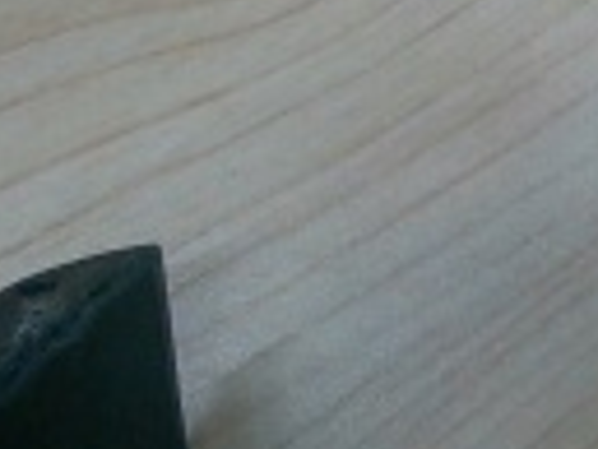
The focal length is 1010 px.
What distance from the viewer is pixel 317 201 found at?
11.3 cm

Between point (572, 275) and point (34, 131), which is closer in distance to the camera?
point (572, 275)

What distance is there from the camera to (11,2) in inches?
5.30

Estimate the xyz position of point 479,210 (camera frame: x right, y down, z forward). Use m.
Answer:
(0.019, -0.002, 0.108)

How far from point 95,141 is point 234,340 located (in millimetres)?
30

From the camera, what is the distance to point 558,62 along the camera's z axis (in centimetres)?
11.4

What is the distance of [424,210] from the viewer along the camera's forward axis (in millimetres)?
109

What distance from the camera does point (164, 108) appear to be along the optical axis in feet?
0.402

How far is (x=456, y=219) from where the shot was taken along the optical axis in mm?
108

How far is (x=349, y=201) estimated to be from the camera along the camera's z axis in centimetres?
11.2

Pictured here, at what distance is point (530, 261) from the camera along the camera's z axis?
10.3 cm

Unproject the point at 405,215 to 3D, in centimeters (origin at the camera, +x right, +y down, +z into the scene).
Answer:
(1.2, -0.1, 10.9)

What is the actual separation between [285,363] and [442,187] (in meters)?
0.025

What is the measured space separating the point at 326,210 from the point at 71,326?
0.132 ft

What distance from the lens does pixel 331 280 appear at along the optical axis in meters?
0.108

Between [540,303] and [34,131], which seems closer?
[540,303]

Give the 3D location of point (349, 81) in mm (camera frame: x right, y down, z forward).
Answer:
(6, -16, 119)

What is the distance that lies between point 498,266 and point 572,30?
0.032 m

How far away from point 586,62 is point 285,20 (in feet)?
0.119
